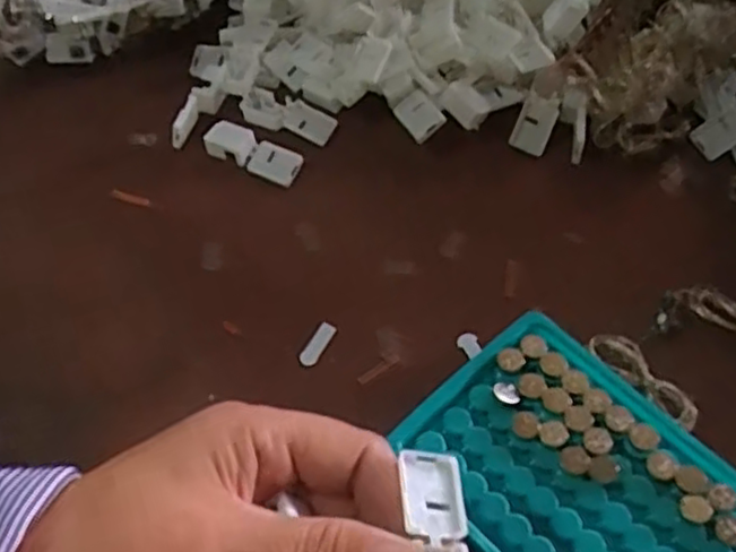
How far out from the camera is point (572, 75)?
436mm

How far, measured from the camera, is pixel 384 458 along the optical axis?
0.246 metres

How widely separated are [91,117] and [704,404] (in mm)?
373

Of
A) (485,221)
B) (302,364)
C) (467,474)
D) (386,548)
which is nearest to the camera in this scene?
(386,548)

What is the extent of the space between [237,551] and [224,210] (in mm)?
233

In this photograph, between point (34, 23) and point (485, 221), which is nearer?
point (485, 221)

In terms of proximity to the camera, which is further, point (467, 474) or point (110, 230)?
point (110, 230)

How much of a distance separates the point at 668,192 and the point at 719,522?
186mm

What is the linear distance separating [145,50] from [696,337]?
36.2 cm

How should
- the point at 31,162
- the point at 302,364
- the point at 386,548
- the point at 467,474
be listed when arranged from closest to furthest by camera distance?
1. the point at 386,548
2. the point at 467,474
3. the point at 302,364
4. the point at 31,162

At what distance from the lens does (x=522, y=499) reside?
0.303 metres

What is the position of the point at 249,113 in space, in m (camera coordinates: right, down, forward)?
(-0.069, -0.095, 0.446)

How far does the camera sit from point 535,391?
0.324 m

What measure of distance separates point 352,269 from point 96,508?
0.195m

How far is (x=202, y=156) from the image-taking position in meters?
0.435

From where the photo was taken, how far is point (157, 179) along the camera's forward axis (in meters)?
0.428

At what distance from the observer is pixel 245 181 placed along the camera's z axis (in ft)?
1.395

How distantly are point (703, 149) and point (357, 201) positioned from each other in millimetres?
195

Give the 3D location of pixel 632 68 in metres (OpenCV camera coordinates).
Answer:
(0.142, -0.112, 0.411)

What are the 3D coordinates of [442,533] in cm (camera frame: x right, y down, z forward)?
(2.3, 7.8, 23.2)

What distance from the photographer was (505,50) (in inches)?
16.78

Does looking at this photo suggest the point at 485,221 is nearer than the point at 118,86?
Yes

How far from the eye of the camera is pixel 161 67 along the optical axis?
471 millimetres
